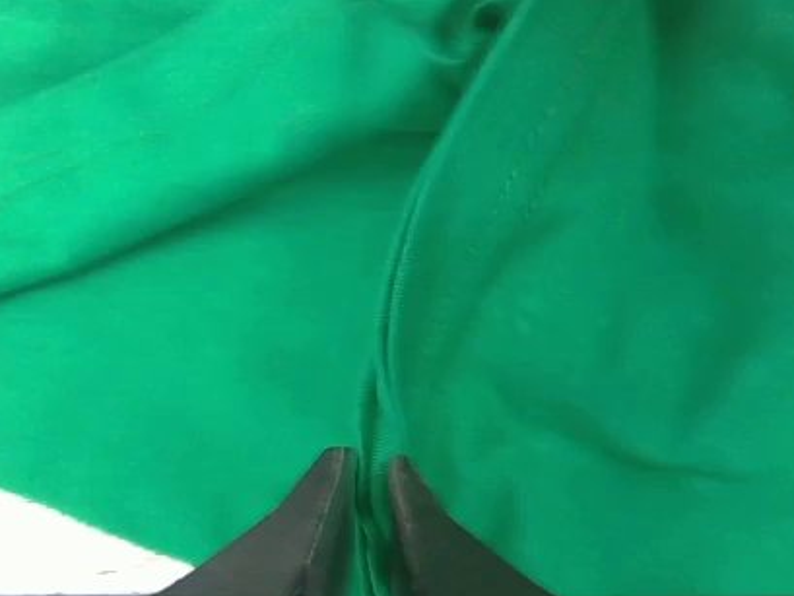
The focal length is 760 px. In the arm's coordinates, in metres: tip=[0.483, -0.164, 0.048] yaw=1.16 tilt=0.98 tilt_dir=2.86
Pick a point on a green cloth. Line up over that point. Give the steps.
Green cloth: pixel (602, 208)
Spot straight below the gripper: (372, 466)
Gap right in the image ~ 0.047 m
Gap up in the image ~ 0.052 m
Image right, in the arm's axes = (cos(yaw), sin(yaw)) = (cos(1.16), sin(1.16)) = (0.399, 0.917)
Image up, in the arm's axes = (-sin(yaw), cos(yaw)) = (-0.917, 0.399)
Move = gap right * image right + gap up * image up = 0.047 * (0.399, 0.917) + 0.052 * (-0.917, 0.399) = (-0.029, 0.064) m
Target = tip + move = (0.483, -0.164) + (-0.029, 0.064) = (0.454, -0.100) m
Distance to move = sqrt((-0.029)**2 + 0.064**2) = 0.070 m
Lined up already (within 0.02 m)? 0.070 >= 0.02, so no
